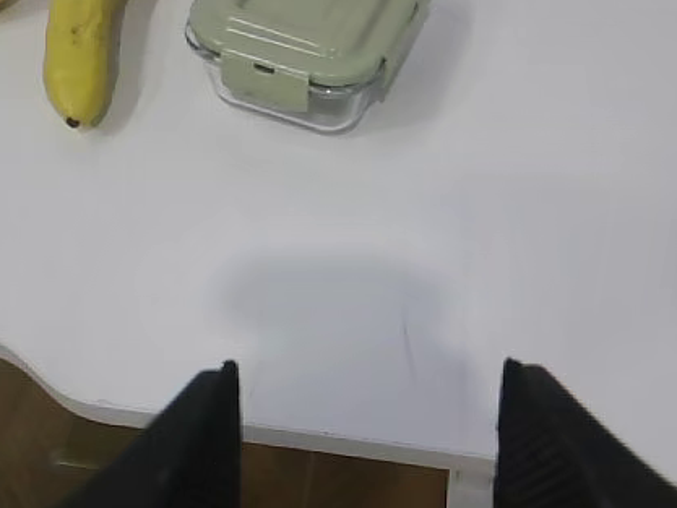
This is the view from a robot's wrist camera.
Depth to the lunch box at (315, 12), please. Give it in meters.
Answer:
About 0.401 m.
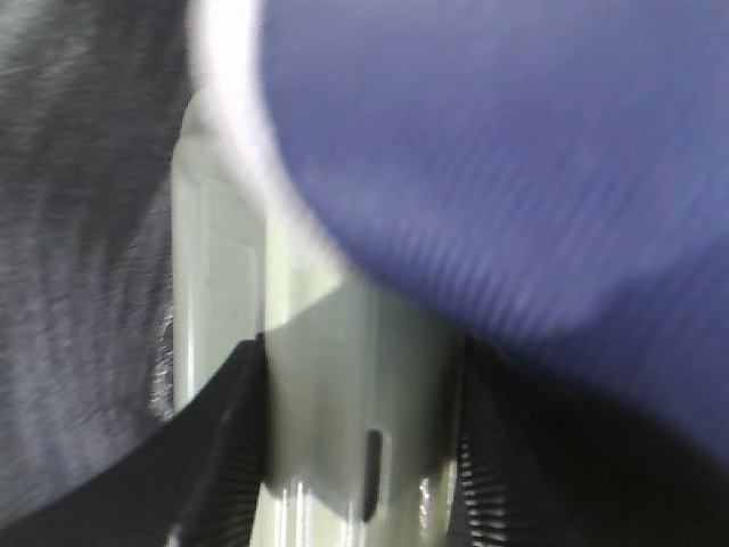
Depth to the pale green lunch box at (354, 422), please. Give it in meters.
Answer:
About 0.088 m.
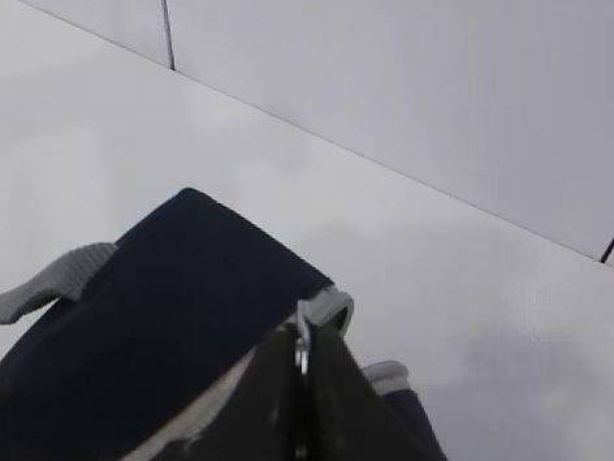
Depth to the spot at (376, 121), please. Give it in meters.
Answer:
About 0.504 m.
